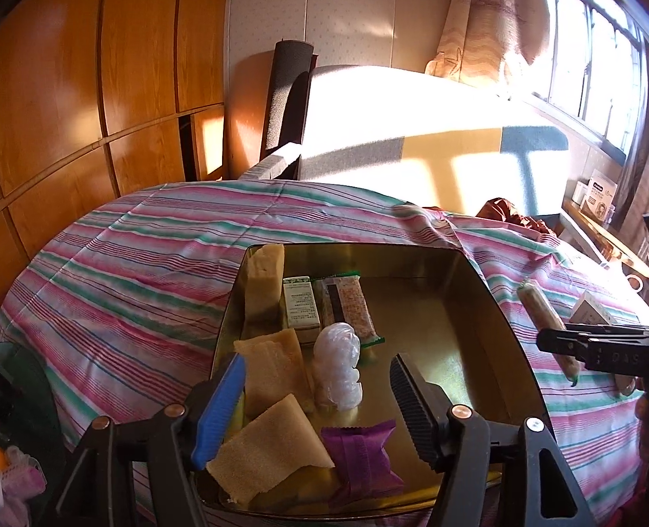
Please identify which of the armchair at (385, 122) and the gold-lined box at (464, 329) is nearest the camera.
the gold-lined box

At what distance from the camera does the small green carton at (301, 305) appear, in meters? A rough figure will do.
0.27 m

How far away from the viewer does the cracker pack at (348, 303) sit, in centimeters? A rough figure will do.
28 cm

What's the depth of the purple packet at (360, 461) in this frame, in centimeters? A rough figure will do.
14 cm

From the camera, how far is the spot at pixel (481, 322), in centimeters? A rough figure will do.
27 cm

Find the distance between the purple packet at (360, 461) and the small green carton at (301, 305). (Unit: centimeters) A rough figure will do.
16 cm

